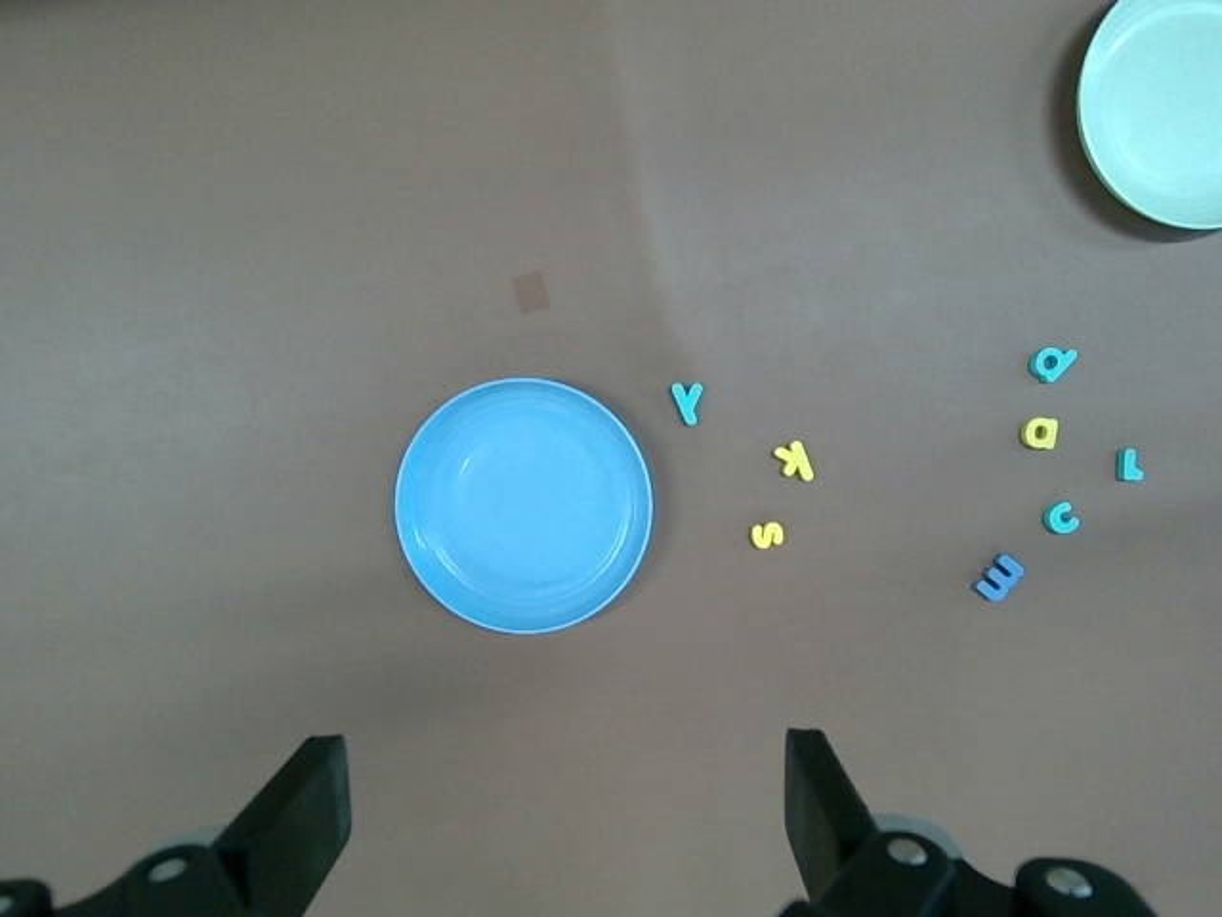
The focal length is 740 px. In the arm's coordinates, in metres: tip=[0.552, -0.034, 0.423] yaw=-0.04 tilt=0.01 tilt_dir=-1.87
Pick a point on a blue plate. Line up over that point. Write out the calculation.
Blue plate: pixel (524, 505)
Where the gripper would land: (605, 495)
Gap right in the picture ~ -0.065 m
Gap up in the picture ~ -0.007 m
Picture right, in the arm's axes = (cos(yaw), sin(yaw)) = (cos(-0.04), sin(-0.04)) = (0.999, -0.040)
Picture up, in the arm's axes = (-sin(yaw), cos(yaw)) = (0.040, 0.999)
Move = gap right * picture right + gap up * picture up = -0.065 * (0.999, -0.040) + (-0.007) * (0.040, 0.999) = (-0.065, -0.004) m
Target = tip + move = (0.552, -0.034) + (-0.065, -0.004) = (0.487, -0.038) m
Length of the move = sqrt((-0.065)**2 + (-0.004)**2) = 0.065 m
Lined up before the move (within 0.02 m)? 0.065 >= 0.02, so no
